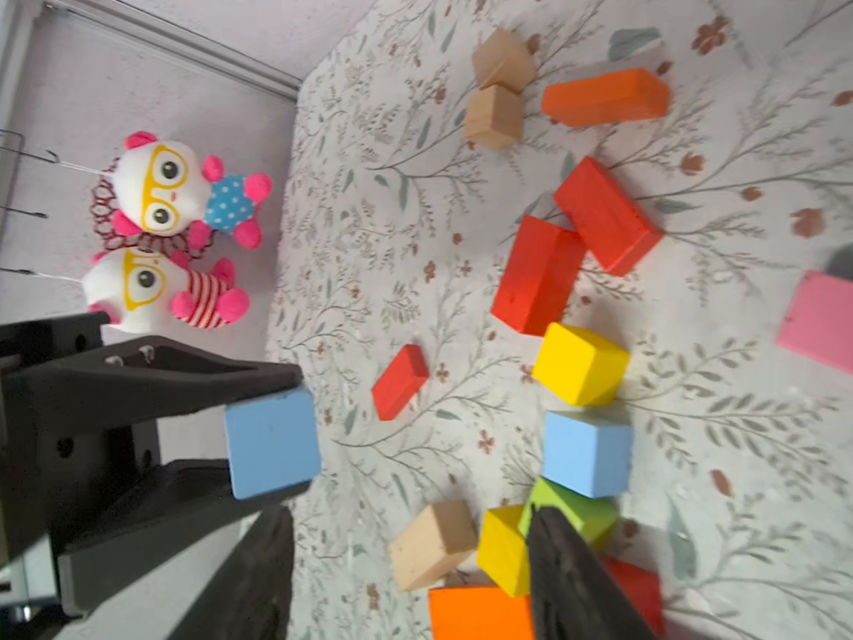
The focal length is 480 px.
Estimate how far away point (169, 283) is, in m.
0.61
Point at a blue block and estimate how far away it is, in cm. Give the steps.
Position in the image: (272, 445)
Endpoints: (228, 453), (317, 432)
Span in the image = √((317 − 228)² + (453 − 432)²) = 91 px
Physical span ≈ 2.8 cm
Distance from the camera = focal length × physical span / span in the image = 480 × 2.8 / 91 = 14.8 cm
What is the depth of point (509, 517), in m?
0.26
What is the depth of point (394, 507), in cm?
38.4
